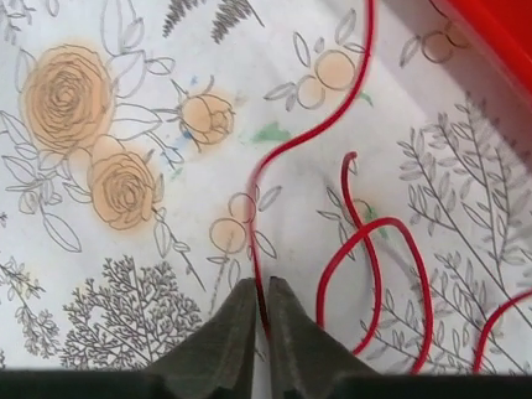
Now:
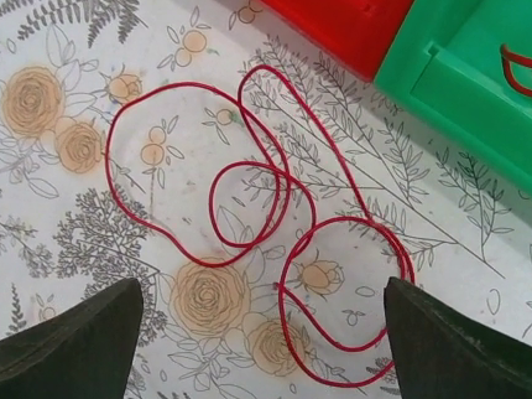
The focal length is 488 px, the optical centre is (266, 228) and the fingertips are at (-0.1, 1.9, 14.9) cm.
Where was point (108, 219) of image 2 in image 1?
[143, 310]
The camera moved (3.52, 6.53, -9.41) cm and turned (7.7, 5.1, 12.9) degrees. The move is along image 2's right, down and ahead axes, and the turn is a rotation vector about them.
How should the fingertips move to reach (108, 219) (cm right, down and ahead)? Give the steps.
In image 1: (143, 310)
Lens distortion: small
Corrected for the turn = (143, 310) rotated by (-7.7, -5.1, -12.9) degrees = (121, 415)
Shift in y = 415 - 219 = 196 px
Pixels from centre = 415 - 228 = 187 px
Depth = (focal length * move down - pixels from centre * move ahead) / shift = (488 * 6.53 - 187 * (-9.41)) / 196 = (3186.64 - (-1759.67)) / 196 = 4946.31 / 196 = 25.2 cm
Right of the camera = (x - centre x) * depth / focal length = (108 - 266) * 25.2 / 488 = -8.2 cm
Down from the camera = (y - centre y) * depth / focal length = (219 - 228) * 25.2 / 488 = -0.5 cm
Offset = (right, down, depth) - fingertips = (-8.2, -0.5, 25.2) - (-0.1, 1.9, 14.9) = (-8.1, -2.4, 10.3) cm
Between the fingers? no
